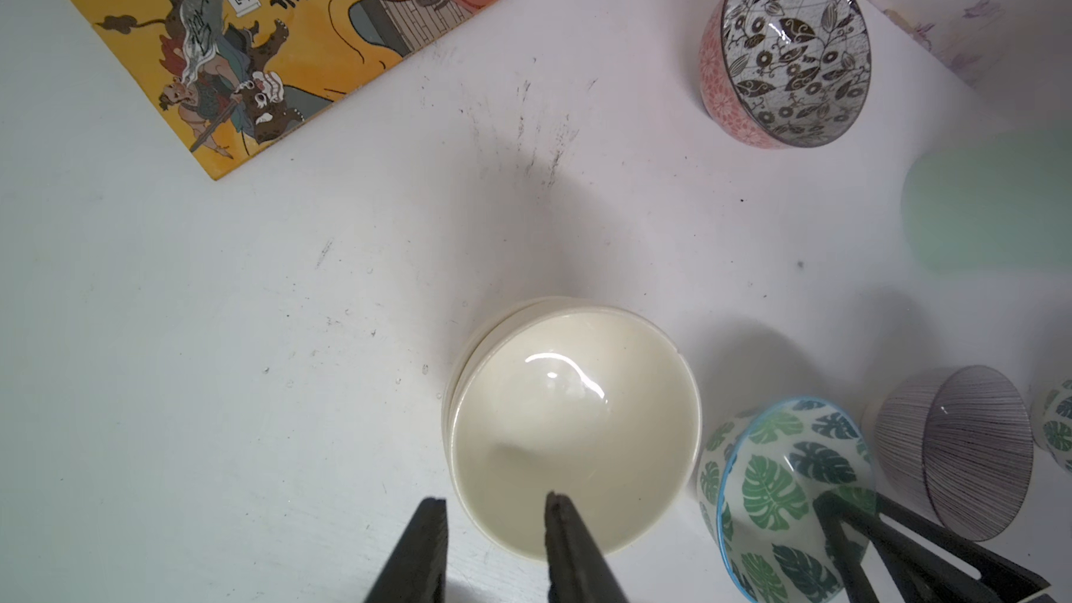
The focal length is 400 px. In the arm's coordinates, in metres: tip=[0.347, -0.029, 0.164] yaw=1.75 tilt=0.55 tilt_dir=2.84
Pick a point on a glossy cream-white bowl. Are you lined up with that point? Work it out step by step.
Glossy cream-white bowl: pixel (573, 411)
Going straight down, the gripper lands at: (430, 381)
Error right in the image ~ 0.086 m
Error up in the image ~ -0.019 m
Image right, in the arm's axes = (cos(yaw), sin(yaw)) = (cos(1.75), sin(1.75)) = (-0.178, 0.984)
Image up, in the arm's axes = (-sin(yaw), cos(yaw)) = (-0.984, -0.178)
Move = error right * image right + error up * image up = 0.086 * (-0.178, 0.984) + (-0.019) * (-0.984, -0.178) = (0.003, 0.088) m
Target = tip + move = (0.347, -0.029) + (0.003, 0.088) = (0.350, 0.059) m
Length of the move = sqrt(0.003**2 + 0.088**2) = 0.088 m
Lined up (within 0.02 m)? 0.088 >= 0.02, so no
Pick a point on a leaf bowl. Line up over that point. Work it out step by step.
Leaf bowl: pixel (786, 47)
Going straight down, the gripper lands at: (430, 381)
Error right in the image ~ 0.255 m
Error up in the image ~ 0.217 m
Image right, in the arm's axes = (cos(yaw), sin(yaw)) = (cos(1.75), sin(1.75)) = (-0.178, 0.984)
Image up, in the arm's axes = (-sin(yaw), cos(yaw)) = (-0.984, -0.178)
Move = error right * image right + error up * image up = 0.255 * (-0.178, 0.984) + 0.217 * (-0.984, -0.178) = (-0.259, 0.212) m
Target = tip + move = (0.347, -0.029) + (-0.259, 0.212) = (0.088, 0.183) m
Length of the move = sqrt((-0.259)**2 + 0.212**2) = 0.335 m
Lined up already (within 0.02 m)? 0.335 >= 0.02, so no
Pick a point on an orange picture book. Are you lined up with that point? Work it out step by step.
Orange picture book: pixel (247, 30)
Going straight down, the gripper lands at: (430, 381)
Error right in the image ~ -0.099 m
Error up in the image ~ 0.186 m
Image right, in the arm's axes = (cos(yaw), sin(yaw)) = (cos(1.75), sin(1.75)) = (-0.178, 0.984)
Image up, in the arm's axes = (-sin(yaw), cos(yaw)) = (-0.984, -0.178)
Move = error right * image right + error up * image up = -0.099 * (-0.178, 0.984) + 0.186 * (-0.984, -0.178) = (-0.165, -0.131) m
Target = tip + move = (0.347, -0.029) + (-0.165, -0.131) = (0.182, -0.160) m
Length of the move = sqrt((-0.165)**2 + (-0.131)**2) = 0.211 m
Lined up (within 0.02 m)? 0.211 >= 0.02, so no
